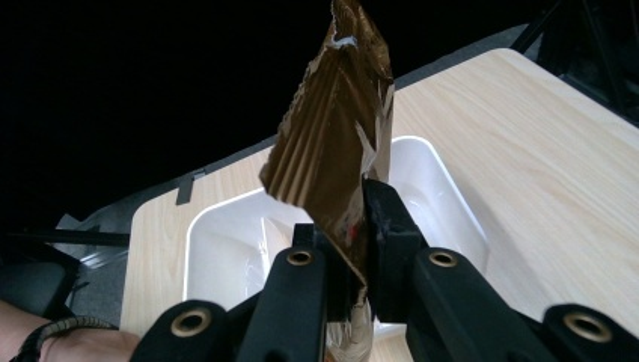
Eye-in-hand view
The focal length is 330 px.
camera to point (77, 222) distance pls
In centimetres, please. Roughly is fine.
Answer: roughly 133 centimetres
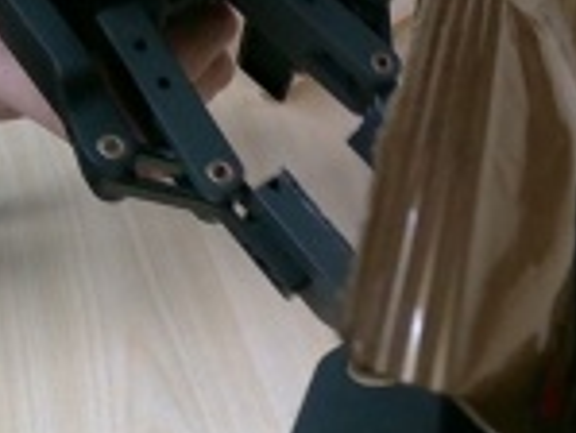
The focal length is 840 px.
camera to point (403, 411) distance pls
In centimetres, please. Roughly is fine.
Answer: roughly 7 centimetres
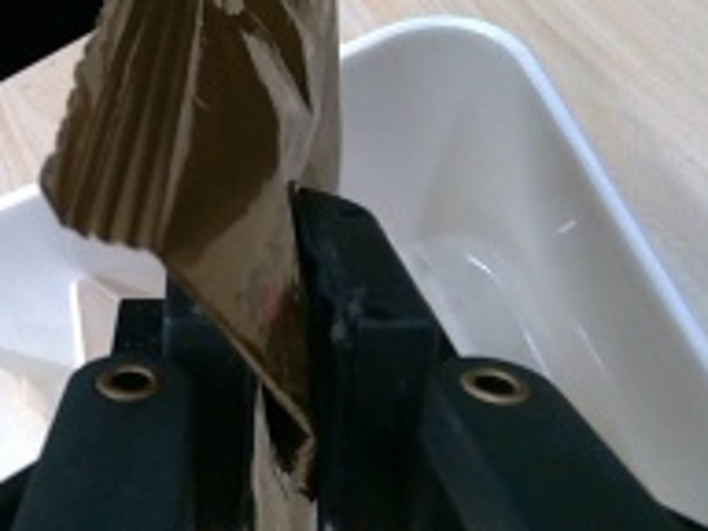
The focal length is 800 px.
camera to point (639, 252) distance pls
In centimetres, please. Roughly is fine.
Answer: roughly 15 centimetres
